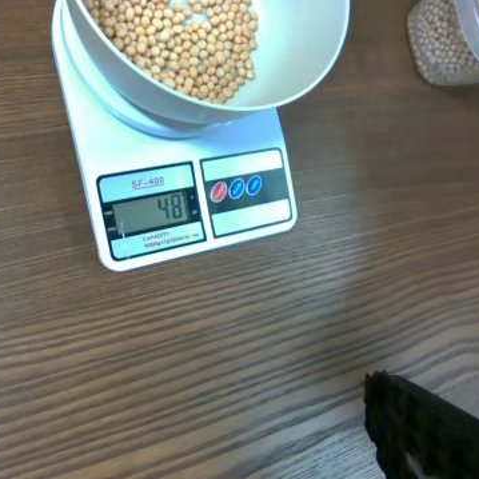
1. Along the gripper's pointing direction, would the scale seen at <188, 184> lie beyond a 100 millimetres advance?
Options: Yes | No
Yes
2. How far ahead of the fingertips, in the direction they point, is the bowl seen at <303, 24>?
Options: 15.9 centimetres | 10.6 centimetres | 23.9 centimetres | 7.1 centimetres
23.9 centimetres
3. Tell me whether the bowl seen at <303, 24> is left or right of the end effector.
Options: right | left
right
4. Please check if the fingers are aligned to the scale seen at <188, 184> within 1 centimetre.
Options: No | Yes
No
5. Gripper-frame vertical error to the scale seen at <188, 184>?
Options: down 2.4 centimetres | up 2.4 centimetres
down 2.4 centimetres
